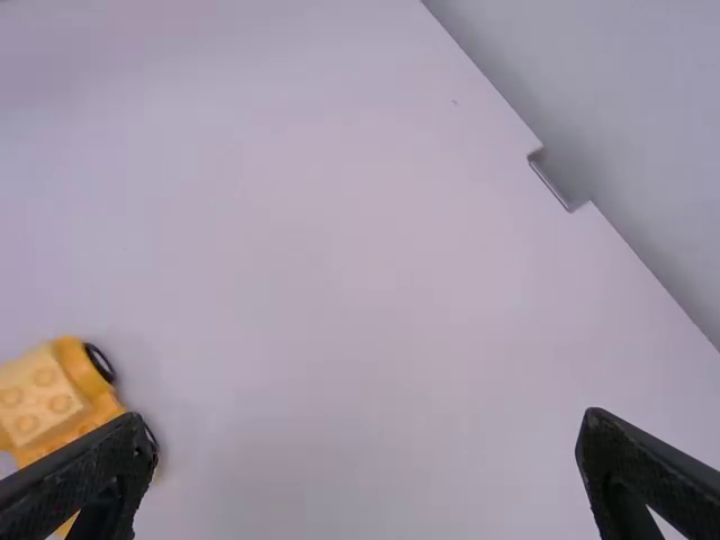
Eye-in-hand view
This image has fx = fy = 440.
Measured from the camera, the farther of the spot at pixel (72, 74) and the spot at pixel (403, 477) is the spot at pixel (72, 74).
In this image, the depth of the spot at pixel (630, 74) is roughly 349 mm.
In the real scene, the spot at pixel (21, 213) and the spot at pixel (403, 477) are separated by 299 mm, point to point.
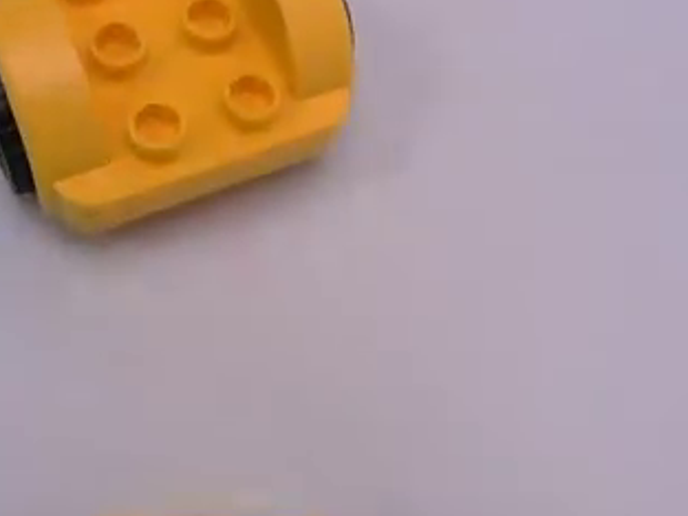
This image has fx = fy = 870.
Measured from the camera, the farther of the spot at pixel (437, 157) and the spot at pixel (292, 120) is the spot at pixel (437, 157).
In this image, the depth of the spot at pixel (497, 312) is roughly 158 mm.
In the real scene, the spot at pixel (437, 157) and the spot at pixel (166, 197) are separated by 57 mm, point to point.
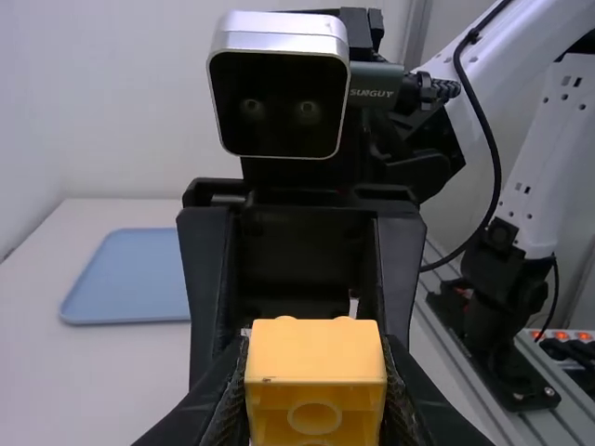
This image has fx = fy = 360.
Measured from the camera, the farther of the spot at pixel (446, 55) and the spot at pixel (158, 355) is the spot at pixel (158, 355).
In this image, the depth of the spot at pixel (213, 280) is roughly 120 mm.
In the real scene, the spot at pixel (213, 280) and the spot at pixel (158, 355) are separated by 407 mm, point to point.
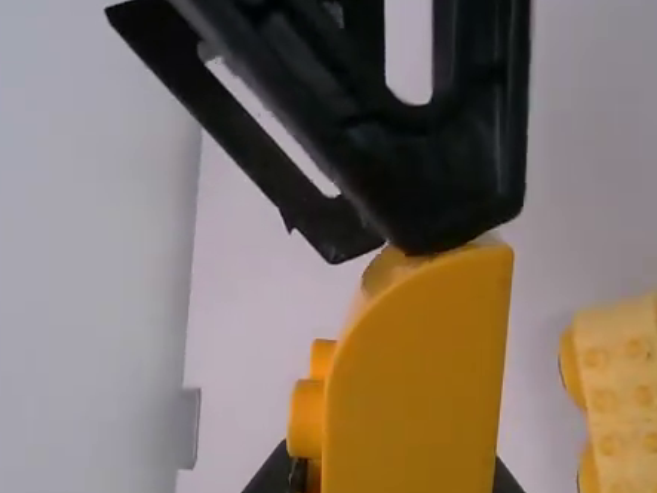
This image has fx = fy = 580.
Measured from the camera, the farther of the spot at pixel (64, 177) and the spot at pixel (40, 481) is the spot at pixel (64, 177).
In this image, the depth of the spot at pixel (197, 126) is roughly 627 mm.
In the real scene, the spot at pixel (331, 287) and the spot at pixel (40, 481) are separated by 272 mm, point to point.
